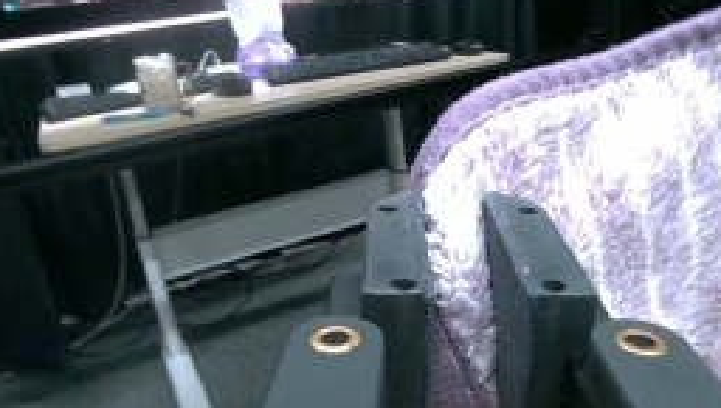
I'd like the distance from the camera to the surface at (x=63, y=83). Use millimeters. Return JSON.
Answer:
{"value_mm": 1728}
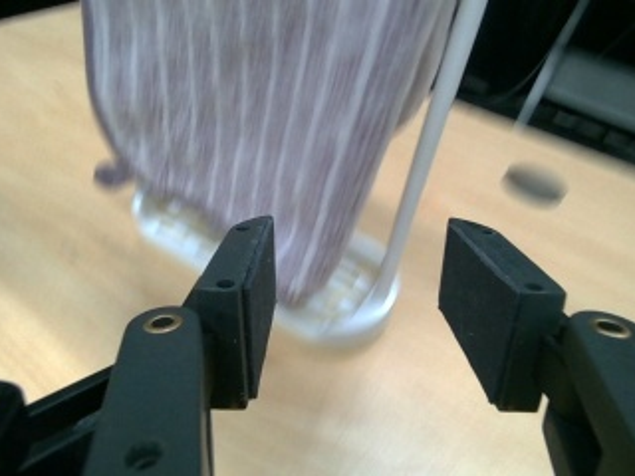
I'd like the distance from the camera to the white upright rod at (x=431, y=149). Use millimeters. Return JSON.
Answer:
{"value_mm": 159}
